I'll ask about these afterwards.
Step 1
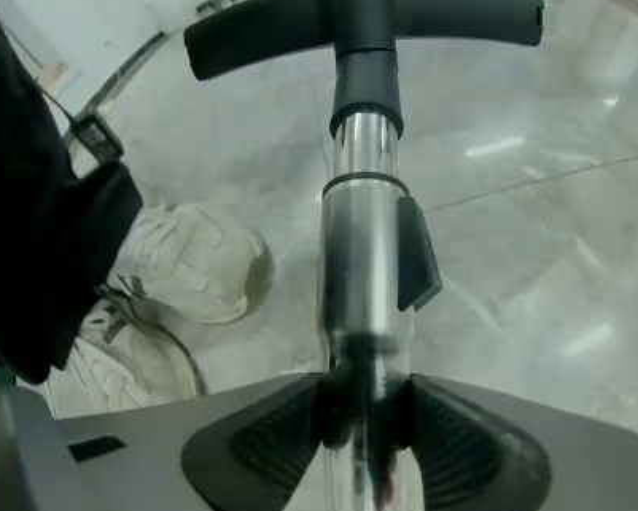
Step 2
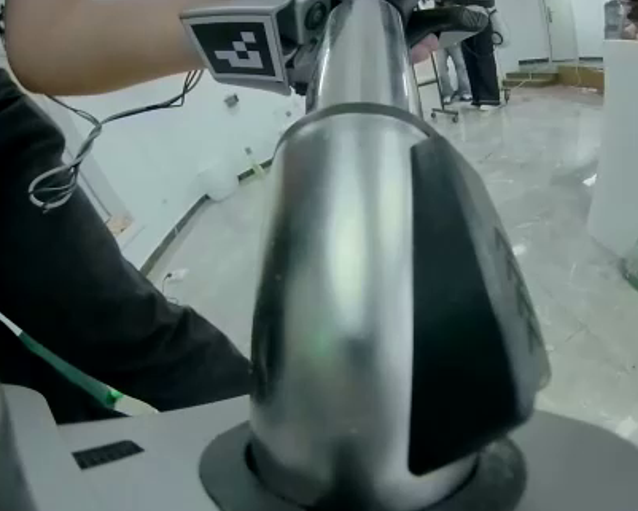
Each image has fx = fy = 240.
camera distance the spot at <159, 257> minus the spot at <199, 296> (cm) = 101
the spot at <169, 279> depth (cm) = 201
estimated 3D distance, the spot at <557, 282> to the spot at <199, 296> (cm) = 181
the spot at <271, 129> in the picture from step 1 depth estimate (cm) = 34
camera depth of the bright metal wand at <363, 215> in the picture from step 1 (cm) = 10
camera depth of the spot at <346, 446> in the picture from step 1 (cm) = 9
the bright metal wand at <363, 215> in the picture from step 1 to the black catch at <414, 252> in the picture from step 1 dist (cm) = 3
